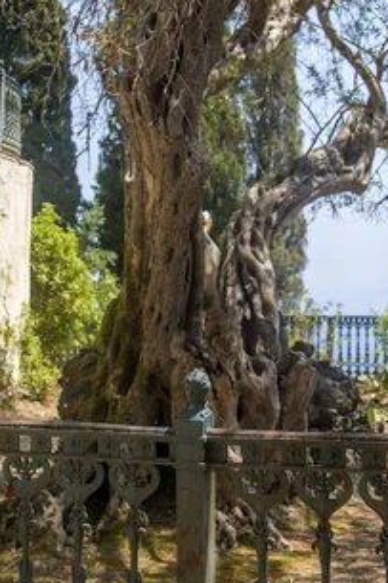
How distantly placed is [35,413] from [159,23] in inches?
345

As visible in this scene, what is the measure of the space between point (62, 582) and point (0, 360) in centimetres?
827

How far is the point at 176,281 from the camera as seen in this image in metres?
7.80

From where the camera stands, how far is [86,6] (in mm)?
5410

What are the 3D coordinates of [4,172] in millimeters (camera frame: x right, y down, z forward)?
(-2646, -1661, 14991)

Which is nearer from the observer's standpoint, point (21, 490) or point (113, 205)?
point (21, 490)

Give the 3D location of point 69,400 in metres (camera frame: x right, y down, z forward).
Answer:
(-1.01, 0.88, 8.86)

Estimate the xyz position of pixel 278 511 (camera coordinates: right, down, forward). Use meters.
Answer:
(0.65, 1.68, 8.34)

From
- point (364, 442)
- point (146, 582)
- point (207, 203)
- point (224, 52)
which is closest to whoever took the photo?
point (364, 442)

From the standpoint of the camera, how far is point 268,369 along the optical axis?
8343mm

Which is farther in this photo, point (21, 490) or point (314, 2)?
point (314, 2)

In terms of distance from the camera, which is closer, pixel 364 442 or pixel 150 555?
pixel 364 442

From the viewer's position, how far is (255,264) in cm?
870

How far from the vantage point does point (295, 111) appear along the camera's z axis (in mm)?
11821

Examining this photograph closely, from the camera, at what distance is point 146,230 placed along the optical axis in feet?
26.1

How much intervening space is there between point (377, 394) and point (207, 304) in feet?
33.6

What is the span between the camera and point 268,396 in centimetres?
823

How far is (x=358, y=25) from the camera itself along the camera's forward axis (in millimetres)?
9146

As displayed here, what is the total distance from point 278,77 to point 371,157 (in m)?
3.30

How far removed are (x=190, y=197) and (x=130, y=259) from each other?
36.3 inches

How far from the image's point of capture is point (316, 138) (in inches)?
352

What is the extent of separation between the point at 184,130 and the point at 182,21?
78 centimetres

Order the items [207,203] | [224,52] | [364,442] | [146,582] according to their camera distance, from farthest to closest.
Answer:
[207,203] > [224,52] > [146,582] > [364,442]
